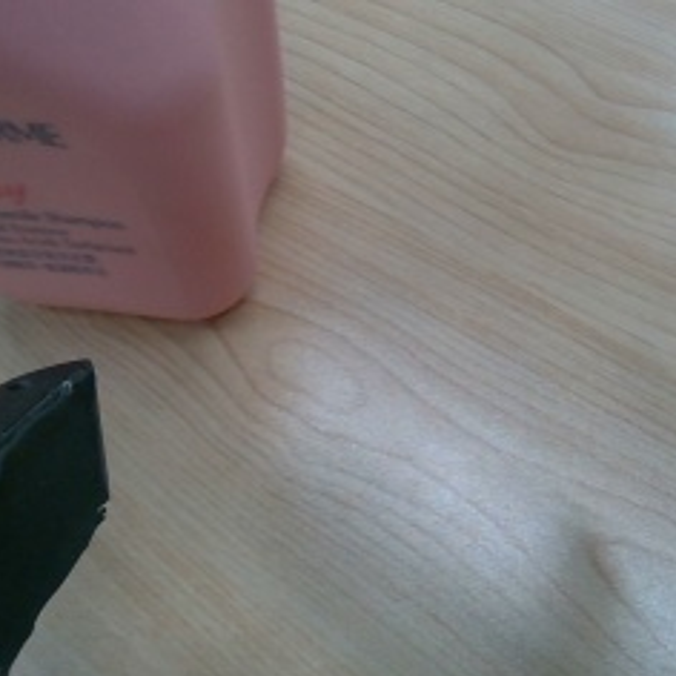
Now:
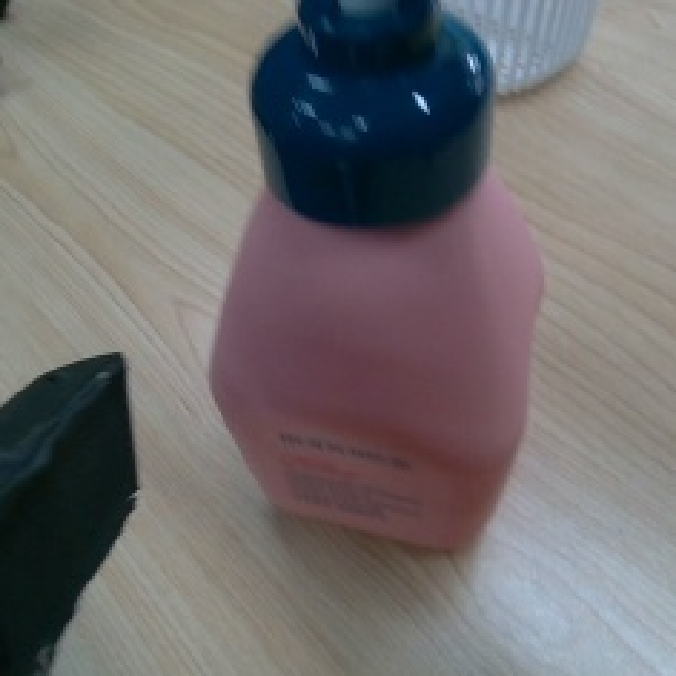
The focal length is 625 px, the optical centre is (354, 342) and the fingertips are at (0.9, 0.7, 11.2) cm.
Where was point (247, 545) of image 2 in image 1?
out of view
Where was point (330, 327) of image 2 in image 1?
out of view
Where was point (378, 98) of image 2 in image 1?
out of view
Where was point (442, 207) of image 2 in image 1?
out of view
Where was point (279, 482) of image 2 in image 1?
out of view
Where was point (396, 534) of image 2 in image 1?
[134, 302]
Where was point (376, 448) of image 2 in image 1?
[2, 112]
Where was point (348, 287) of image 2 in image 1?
out of view
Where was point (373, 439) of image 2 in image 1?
out of view
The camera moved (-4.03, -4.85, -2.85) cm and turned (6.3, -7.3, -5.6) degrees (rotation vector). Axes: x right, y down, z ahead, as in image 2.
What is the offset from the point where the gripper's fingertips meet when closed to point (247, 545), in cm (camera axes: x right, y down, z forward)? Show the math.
Match in image 1: out of view, so can't triangulate
Estimated depth ≈ 18.1 cm
Right of the camera = (x − centre x) × depth / focal length = (247 − 354) × 18.1 / 625 = -3.1 cm
Down from the camera = (y − centre y) × depth / focal length = (545 − 342) × 18.1 / 625 = 5.9 cm
Offset = (right, down, depth) − fingertips = (-3.1, 5.9, 18.1) − (0.9, 0.7, 11.2) = (-4.0, 5.2, 6.9) cm
Is that point where the fingertips would close? no
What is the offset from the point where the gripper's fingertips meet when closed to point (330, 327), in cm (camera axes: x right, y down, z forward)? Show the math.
Match in image 1: out of view, so can't triangulate
Estimated depth ≈ 10.6 cm
Right of the camera = (x − centre x) × depth / focal length = (330 − 354) × 10.6 / 625 = -0.4 cm
Down from the camera = (y − centre y) × depth / focal length = (327 − 342) × 10.6 / 625 = -0.3 cm
Offset = (right, down, depth) − fingertips = (-0.4, -0.3, 10.6) − (0.9, 0.7, 11.2) = (-1.3, -1.0, -0.6) cm
Is that point where the fingertips would close? maybe
